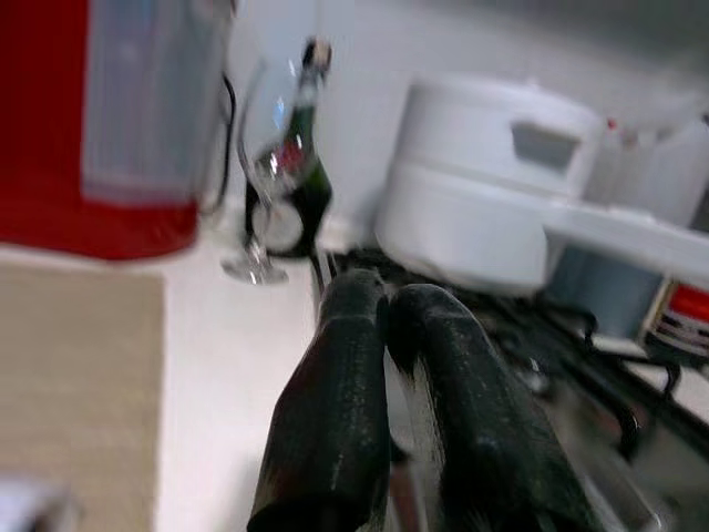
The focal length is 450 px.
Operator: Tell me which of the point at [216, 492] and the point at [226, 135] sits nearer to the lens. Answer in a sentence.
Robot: The point at [216, 492] is closest.
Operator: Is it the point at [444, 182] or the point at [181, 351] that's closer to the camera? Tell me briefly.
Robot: the point at [181, 351]
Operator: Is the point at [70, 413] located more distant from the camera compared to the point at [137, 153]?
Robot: No
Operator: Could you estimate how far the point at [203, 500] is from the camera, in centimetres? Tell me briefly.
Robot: Maybe 17.2 centimetres.
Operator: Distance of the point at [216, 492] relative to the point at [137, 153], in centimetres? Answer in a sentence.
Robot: It's about 29.0 centimetres.
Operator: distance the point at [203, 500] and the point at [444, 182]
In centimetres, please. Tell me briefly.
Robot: Just about 29.9 centimetres.
